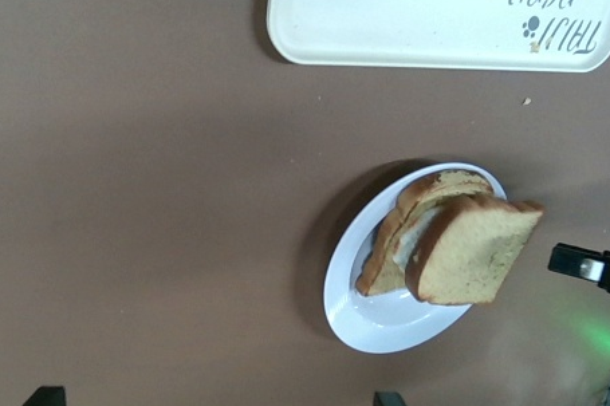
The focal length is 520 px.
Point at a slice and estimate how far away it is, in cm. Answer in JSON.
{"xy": [465, 253], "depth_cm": 46.7}
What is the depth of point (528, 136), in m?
0.54
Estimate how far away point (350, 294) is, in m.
0.52
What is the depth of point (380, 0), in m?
0.41
